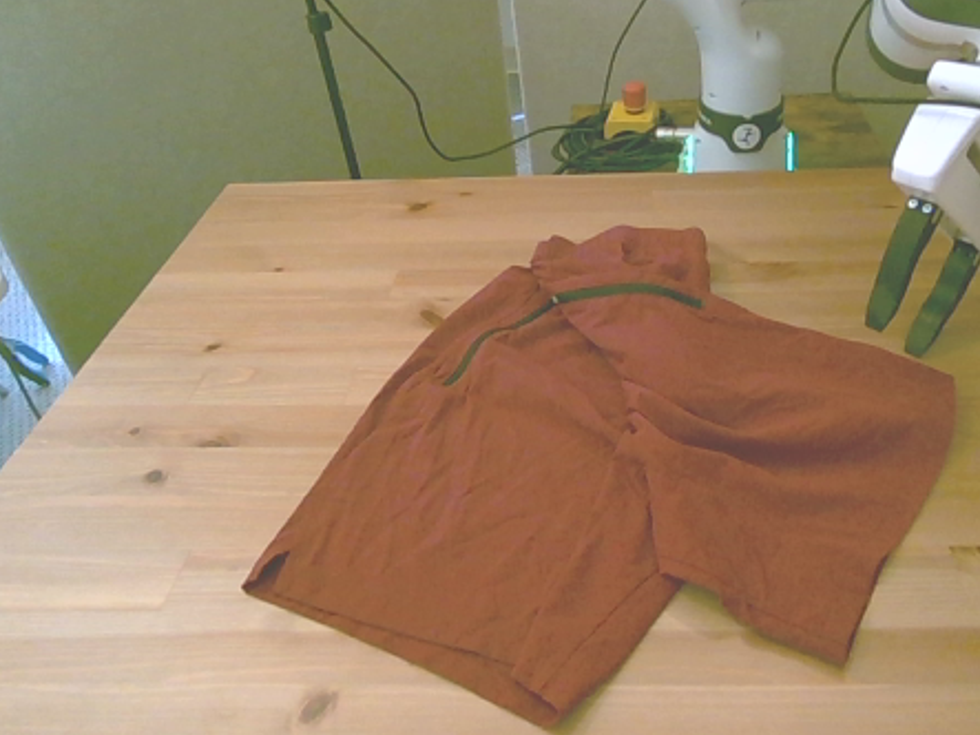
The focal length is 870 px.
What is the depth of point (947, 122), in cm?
61.1
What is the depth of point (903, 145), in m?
0.624
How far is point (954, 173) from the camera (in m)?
0.622
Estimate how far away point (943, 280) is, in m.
0.717
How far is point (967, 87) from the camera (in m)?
0.622
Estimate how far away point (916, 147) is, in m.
0.616
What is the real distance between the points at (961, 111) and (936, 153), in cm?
3.6
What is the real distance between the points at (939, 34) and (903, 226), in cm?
16.2
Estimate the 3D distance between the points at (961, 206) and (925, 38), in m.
0.147
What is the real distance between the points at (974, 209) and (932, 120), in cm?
9.0
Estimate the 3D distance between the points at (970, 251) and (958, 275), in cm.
2.2
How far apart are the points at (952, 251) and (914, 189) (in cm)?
11.1
